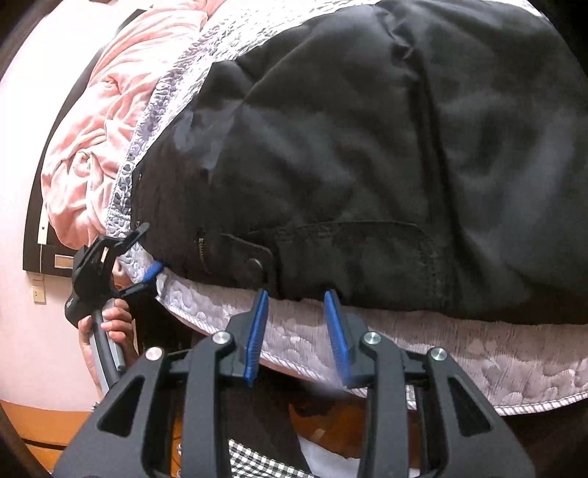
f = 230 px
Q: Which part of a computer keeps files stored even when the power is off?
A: the hard drive or SSD
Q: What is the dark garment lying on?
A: a pale quilted bedspread
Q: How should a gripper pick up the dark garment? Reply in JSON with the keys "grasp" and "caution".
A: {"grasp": "pinch a fold of the fabric at the near edge", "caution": "avoid catching the bed cover underneath"}
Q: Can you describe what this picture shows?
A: A wide-angle view of dark pants spread out on a quilted bed cover, with a gripper's blue-tipped jaws in front, a hand holding another gripper at the left, and a pink blanket in the upper left corner.
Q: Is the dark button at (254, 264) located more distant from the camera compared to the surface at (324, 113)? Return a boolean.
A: true
